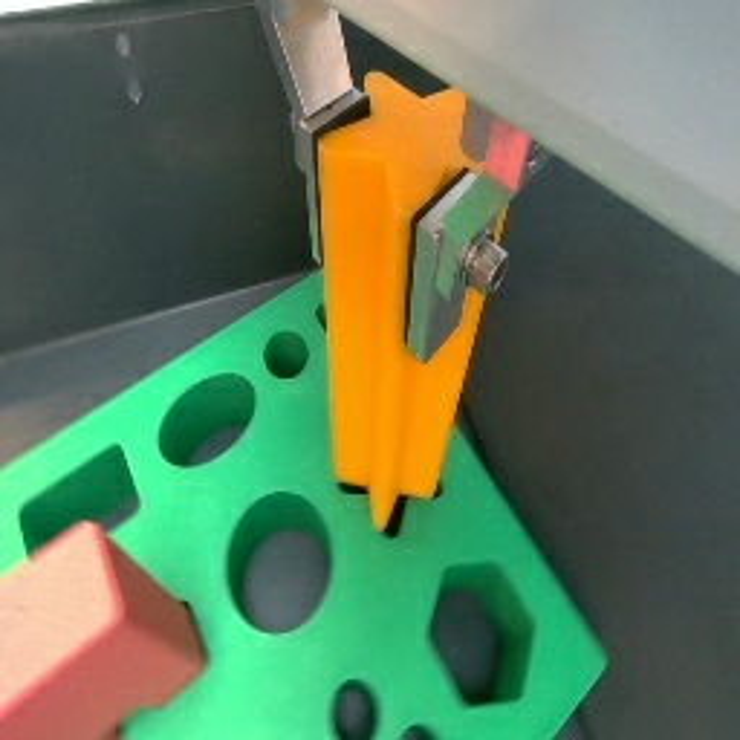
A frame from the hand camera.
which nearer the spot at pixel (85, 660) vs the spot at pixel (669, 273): the spot at pixel (85, 660)
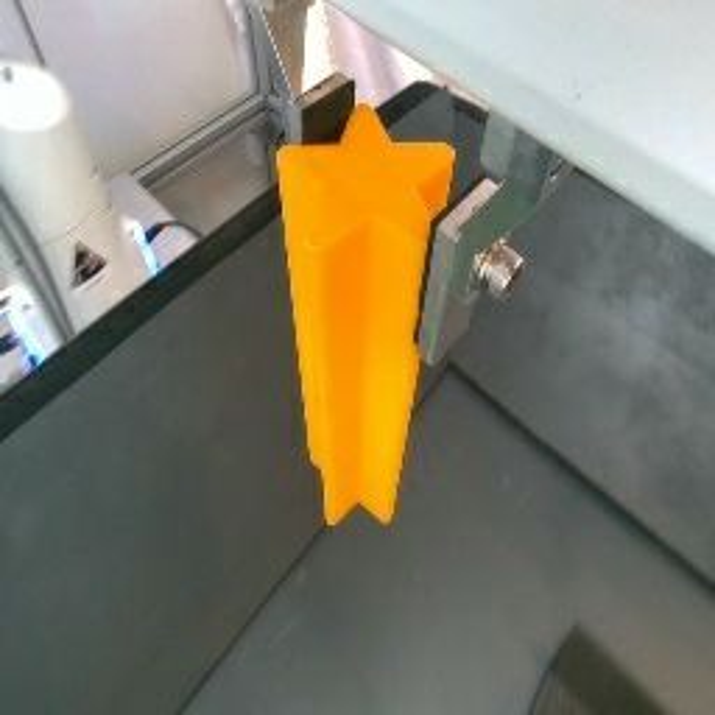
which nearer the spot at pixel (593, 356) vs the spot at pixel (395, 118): the spot at pixel (593, 356)
